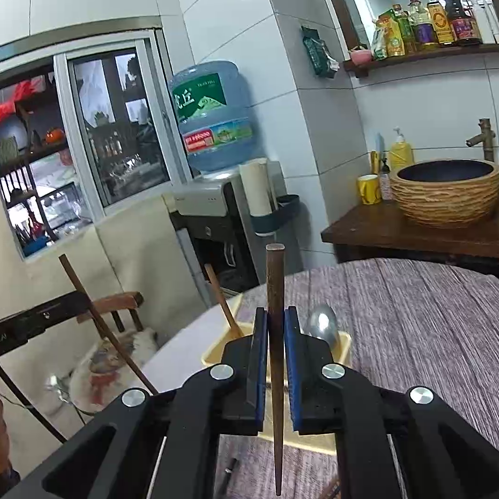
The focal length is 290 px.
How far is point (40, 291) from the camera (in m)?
0.719
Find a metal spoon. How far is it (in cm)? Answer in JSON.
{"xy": [321, 325], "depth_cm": 27.3}
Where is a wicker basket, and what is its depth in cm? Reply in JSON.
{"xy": [443, 202], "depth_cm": 66.3}
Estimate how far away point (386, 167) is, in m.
1.058
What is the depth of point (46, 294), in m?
0.736
